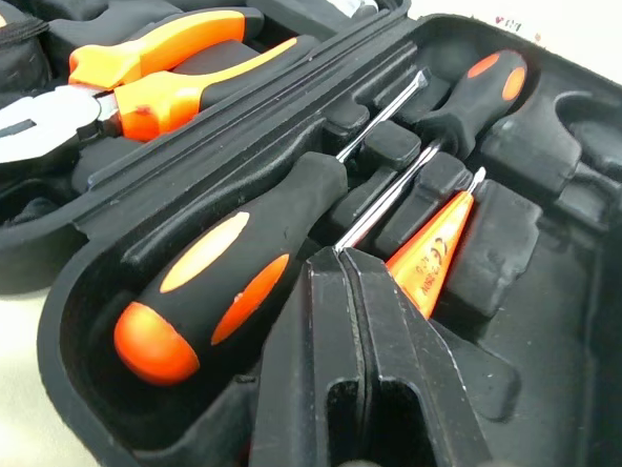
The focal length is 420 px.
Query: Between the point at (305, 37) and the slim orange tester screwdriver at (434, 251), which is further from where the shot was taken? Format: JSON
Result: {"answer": "point at (305, 37)"}
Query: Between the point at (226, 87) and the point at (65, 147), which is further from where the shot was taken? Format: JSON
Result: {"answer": "point at (226, 87)"}
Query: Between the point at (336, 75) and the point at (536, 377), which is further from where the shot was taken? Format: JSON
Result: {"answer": "point at (336, 75)"}
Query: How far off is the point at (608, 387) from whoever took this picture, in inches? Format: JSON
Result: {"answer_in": 4.4}
